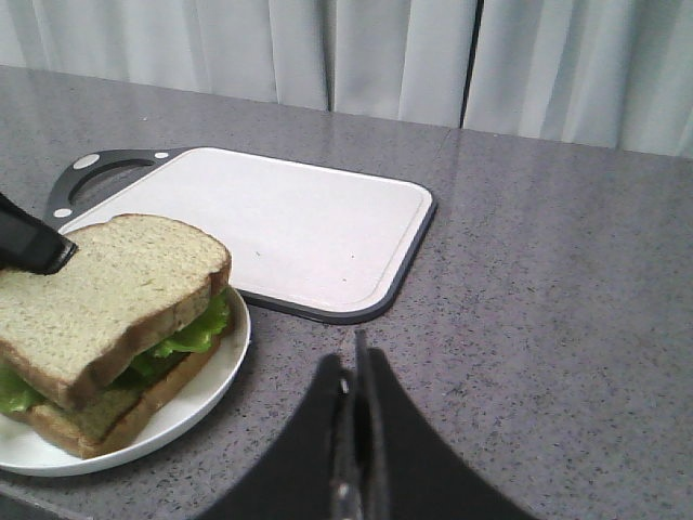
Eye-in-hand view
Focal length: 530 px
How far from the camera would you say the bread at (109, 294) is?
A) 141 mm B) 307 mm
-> B
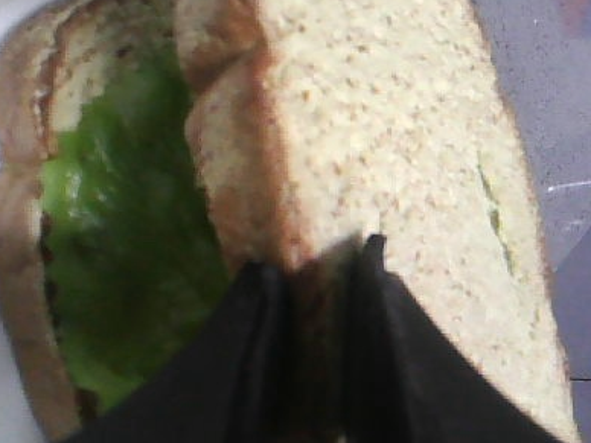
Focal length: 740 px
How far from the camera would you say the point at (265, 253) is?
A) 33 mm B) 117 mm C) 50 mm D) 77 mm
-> B
